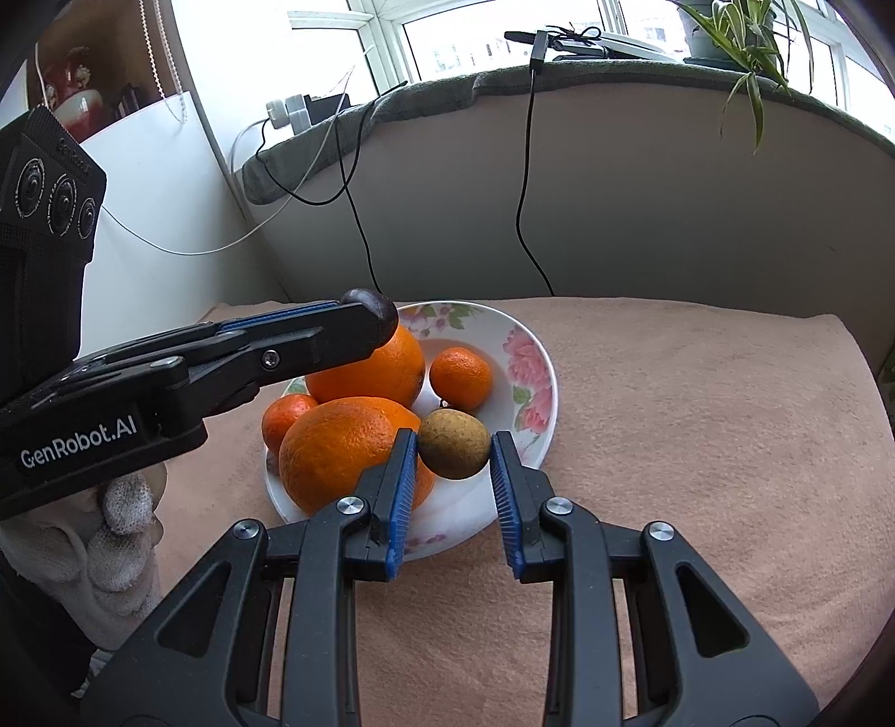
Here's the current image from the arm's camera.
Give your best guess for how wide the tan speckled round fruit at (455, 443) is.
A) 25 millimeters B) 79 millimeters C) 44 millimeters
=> A
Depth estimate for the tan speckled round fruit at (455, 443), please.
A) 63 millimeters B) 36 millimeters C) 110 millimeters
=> C
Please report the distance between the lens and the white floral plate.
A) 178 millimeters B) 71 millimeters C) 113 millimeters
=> A
